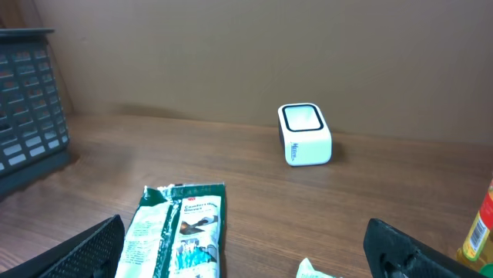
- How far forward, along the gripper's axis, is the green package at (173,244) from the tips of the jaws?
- approx. 15.3 cm
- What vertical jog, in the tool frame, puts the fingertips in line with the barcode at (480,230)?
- 10.8 cm down
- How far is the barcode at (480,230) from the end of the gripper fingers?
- approx. 27.3 cm
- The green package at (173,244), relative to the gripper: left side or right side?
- left
